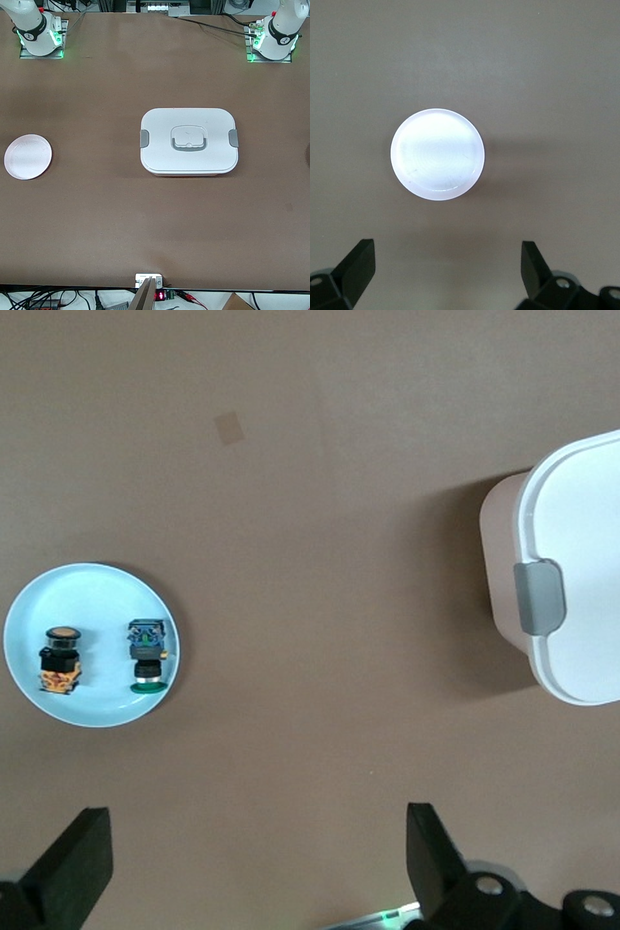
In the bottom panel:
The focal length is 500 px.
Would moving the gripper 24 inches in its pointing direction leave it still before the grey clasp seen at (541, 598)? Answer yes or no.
No.
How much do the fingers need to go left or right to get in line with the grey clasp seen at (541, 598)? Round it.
9 inches to the right.
